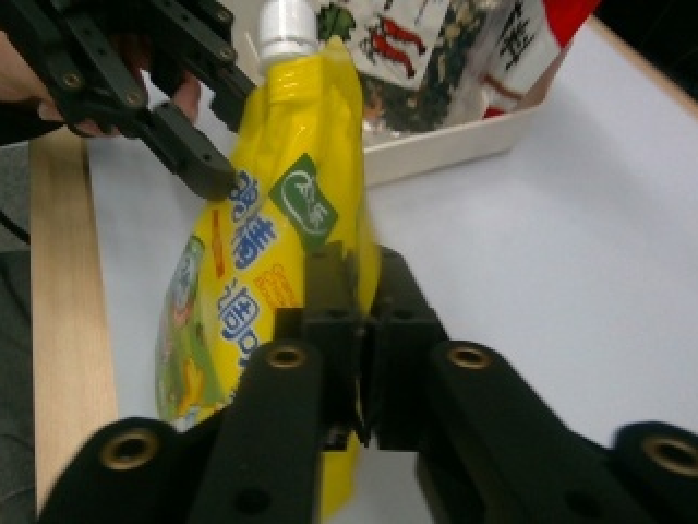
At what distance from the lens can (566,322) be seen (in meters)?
0.310

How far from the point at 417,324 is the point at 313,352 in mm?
19

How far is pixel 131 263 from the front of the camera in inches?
11.68

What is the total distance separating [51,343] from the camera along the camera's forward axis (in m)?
0.279

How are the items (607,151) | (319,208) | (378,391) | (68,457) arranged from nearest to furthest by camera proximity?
(378,391) → (319,208) → (68,457) → (607,151)

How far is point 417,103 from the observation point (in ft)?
1.061

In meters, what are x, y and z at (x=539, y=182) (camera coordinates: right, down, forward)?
(0.144, -0.061, 0.376)

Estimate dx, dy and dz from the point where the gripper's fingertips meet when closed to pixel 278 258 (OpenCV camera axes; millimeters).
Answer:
(-18, -7, 19)

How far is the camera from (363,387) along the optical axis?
0.084 m

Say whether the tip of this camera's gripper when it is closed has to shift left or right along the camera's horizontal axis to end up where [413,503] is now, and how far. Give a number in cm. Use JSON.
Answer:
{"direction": "right", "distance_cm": 3.4}

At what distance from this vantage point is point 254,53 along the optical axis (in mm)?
345

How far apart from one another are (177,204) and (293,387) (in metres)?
0.292

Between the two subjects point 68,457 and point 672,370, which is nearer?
point 68,457

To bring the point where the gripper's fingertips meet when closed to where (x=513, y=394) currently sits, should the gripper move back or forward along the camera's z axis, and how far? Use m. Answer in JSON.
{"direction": "back", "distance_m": 0.046}

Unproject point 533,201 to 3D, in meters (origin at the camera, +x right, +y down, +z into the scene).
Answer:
(0.134, -0.044, 0.363)

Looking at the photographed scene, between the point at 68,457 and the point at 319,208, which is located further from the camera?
the point at 68,457

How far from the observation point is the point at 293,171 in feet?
0.427

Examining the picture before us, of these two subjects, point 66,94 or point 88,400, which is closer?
point 66,94

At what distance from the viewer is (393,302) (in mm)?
87

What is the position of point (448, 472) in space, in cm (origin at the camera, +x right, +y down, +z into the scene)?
(1.4, 3.1, 7.1)

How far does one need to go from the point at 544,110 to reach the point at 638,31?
1.282m

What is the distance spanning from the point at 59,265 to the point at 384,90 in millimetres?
253

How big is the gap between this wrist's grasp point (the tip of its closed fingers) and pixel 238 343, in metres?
0.041

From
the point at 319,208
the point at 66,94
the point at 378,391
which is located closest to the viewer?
the point at 378,391

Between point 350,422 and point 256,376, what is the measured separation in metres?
0.023

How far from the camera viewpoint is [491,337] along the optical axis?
29.8 centimetres

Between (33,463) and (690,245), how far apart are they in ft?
1.478
